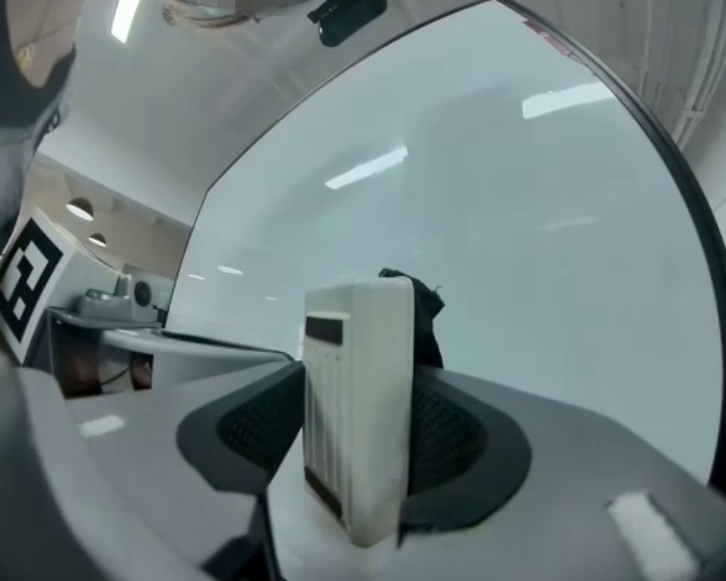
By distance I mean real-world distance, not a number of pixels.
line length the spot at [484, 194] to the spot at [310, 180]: 27 centimeters
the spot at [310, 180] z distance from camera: 32 centimeters
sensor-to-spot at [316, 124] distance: 36 centimeters
